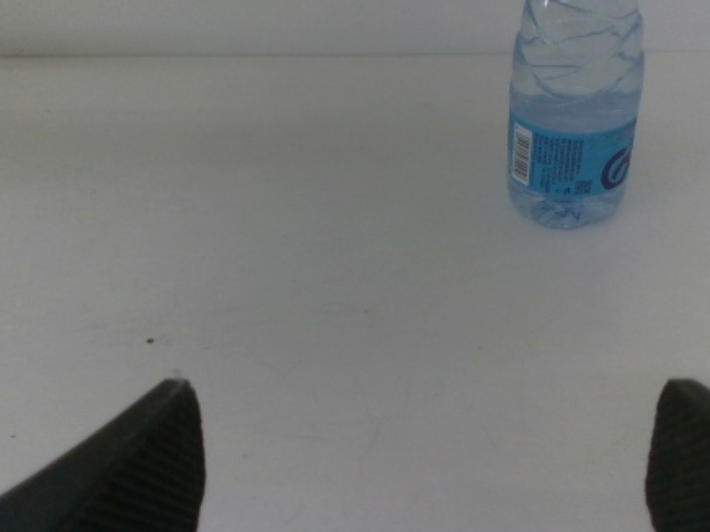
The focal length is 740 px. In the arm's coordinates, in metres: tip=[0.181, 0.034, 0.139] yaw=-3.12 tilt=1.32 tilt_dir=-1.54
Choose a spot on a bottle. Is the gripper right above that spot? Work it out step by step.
Bottle: at (576, 77)
Going straight down, the gripper lands: below the picture
Gap right in the picture ≈ 0.082 m
Gap up in the picture ≈ 0.255 m
Picture right, in the arm's axes = (cos(yaw), sin(yaw)) = (cos(-3.12), sin(-3.12)) = (-1.000, -0.022)
Picture up, in the arm's axes = (-sin(yaw), cos(yaw)) = (0.022, -1.000)
Move = gap right * picture right + gap up * picture up = 0.082 * (-1.000, -0.022) + 0.255 * (0.022, -1.000) = (-0.076, -0.257) m
Target = tip + move = (0.181, 0.034) + (-0.076, -0.257) = (0.105, -0.223) m
Length of the move = sqrt((-0.076)^2 + (-0.257)^2) = 0.268 m
Lined up (within 0.02 m)? 0.268 >= 0.02, so no
